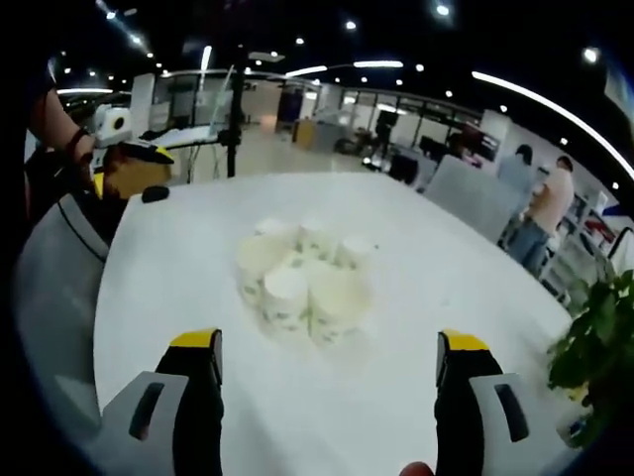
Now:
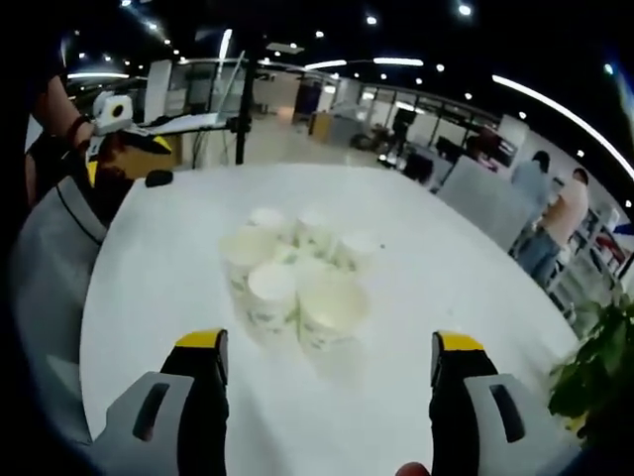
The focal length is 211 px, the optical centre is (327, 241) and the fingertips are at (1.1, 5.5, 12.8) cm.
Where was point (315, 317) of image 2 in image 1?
[327, 312]
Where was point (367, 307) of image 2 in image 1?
[369, 301]
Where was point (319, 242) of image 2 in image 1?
[321, 246]
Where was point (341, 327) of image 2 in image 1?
[351, 318]
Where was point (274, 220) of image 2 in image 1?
[278, 228]
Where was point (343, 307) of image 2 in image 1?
[351, 301]
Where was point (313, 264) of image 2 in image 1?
[318, 265]
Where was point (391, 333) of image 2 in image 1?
[393, 325]
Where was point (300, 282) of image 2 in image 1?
[310, 282]
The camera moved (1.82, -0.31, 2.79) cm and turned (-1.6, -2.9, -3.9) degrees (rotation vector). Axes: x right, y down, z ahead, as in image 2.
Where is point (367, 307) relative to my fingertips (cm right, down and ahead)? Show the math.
Match in image 1: (369, 301)
Lens distortion: small
Without the rotation = (369, 301) rotated by (1.6, 2.9, 3.9) degrees = (376, 298)
Parallax in x = 376 - 367 = 9 px, too small to triangulate
Depth by eye ≈ 21.3 cm
Right of the camera ≈ 4.2 cm
Down from the camera ≈ 7.1 cm
Offset = (right, down, depth) - fingertips = (4.2, 7.1, 21.3) - (1.1, 5.5, 12.8) = (3.1, 1.6, 8.5) cm
Between the fingers? no
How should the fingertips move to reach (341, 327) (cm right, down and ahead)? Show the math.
Match in image 1: (351, 318)
Lens distortion: small
Without the rotation = (351, 318) rotated by (1.6, 2.9, 3.9) degrees = (356, 314)
Parallax in x = 356 - 341 = 15 px
Pixels from centre = 356 - 327 = 29 px
Depth = (focal length × move right - pixels from centre × move ahead) / parallax = (211 × 1.82 - 29 × 2.79) / 15 = (384.02 - 80.91) / 15 = 303.11 / 15 = 20.2 cm
Right of the camera ≈ 1.4 cm
Down from the camera ≈ 8.8 cm
Offset = (right, down, depth) - fingertips = (1.4, 8.8, 20.2) - (1.1, 5.5, 12.8) = (0.3, 3.3, 7.4) cm
Between the fingers? no
